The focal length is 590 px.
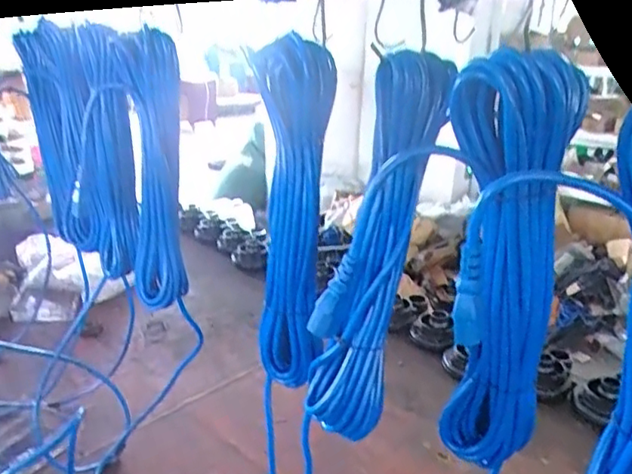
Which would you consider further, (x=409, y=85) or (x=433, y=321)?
(x=433, y=321)

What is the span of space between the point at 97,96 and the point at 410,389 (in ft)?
2.69

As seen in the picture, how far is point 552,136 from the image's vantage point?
40.3cm

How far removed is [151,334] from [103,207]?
651 millimetres

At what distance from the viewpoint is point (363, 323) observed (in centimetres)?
52.8

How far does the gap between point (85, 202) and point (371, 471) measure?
2.029ft

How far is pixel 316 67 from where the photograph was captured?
1.773 feet

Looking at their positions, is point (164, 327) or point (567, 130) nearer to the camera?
point (567, 130)

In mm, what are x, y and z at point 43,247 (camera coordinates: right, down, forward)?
(-820, 33, 1773)

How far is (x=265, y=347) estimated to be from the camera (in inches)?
24.32

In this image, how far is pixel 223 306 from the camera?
1569 millimetres

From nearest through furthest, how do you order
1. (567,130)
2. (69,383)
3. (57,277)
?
1. (567,130)
2. (69,383)
3. (57,277)

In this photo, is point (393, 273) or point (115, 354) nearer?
point (393, 273)

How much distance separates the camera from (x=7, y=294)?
4.809 feet

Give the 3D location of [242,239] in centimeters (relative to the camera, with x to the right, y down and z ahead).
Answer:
(-23.7, 0.9, 190.7)

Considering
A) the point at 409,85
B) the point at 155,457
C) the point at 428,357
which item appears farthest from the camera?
the point at 428,357

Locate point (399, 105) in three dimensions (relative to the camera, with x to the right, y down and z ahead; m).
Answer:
(0.069, -0.108, 0.482)

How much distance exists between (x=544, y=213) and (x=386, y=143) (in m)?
0.14

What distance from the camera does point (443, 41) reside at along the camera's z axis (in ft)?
2.65

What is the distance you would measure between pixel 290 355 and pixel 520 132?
1.131 ft

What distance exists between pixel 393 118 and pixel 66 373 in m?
0.92

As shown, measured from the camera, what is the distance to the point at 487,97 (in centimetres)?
40.9

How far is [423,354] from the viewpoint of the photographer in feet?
4.37
